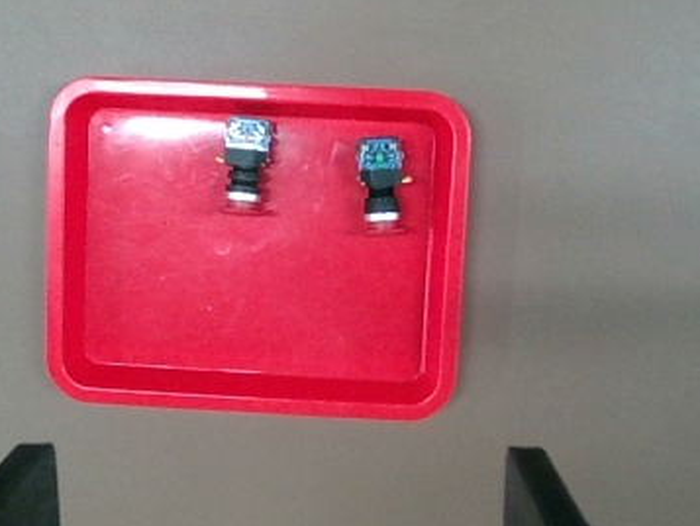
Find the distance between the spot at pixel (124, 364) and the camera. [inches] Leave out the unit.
25

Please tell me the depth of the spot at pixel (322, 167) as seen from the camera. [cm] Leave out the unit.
62

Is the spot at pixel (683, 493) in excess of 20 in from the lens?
yep

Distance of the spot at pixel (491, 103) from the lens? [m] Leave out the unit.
0.61

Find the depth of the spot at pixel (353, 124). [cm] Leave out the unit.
62

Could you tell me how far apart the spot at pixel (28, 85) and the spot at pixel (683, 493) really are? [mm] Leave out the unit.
651

